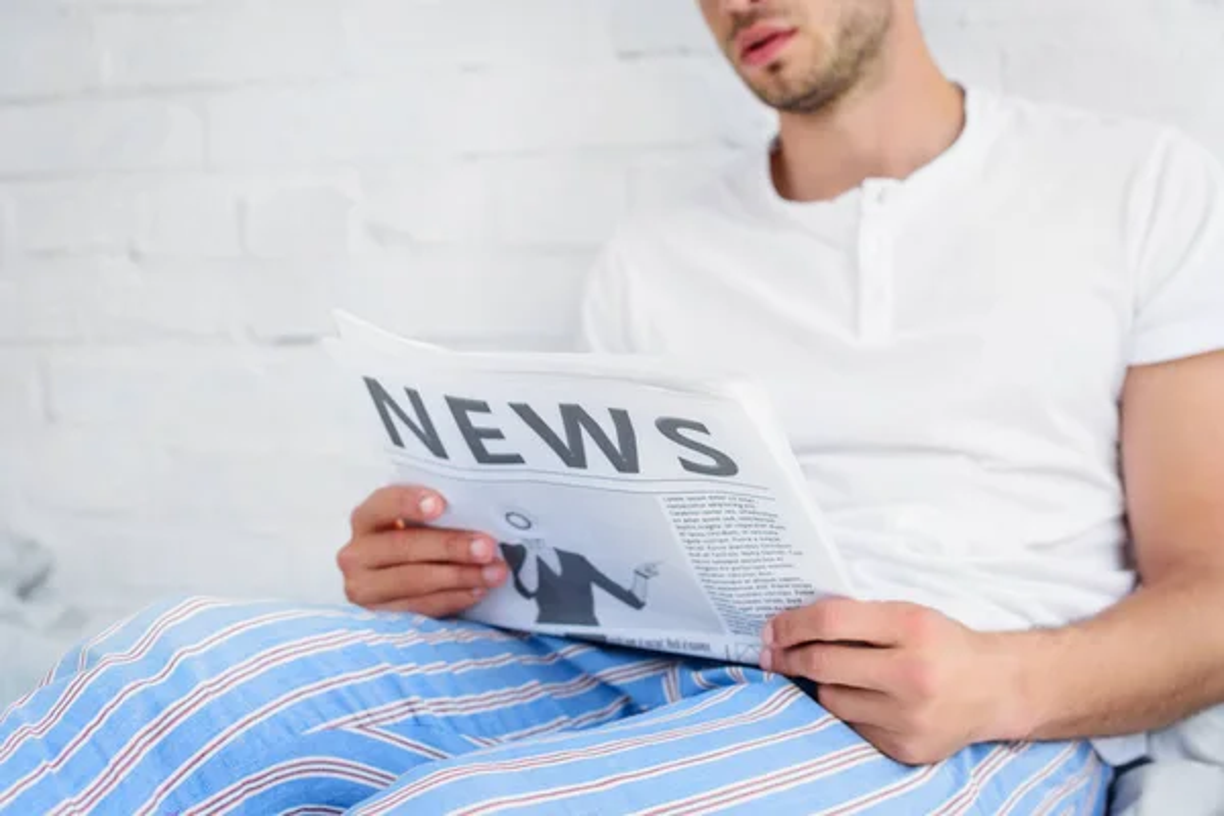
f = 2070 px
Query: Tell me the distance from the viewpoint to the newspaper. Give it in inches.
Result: 46.7 in
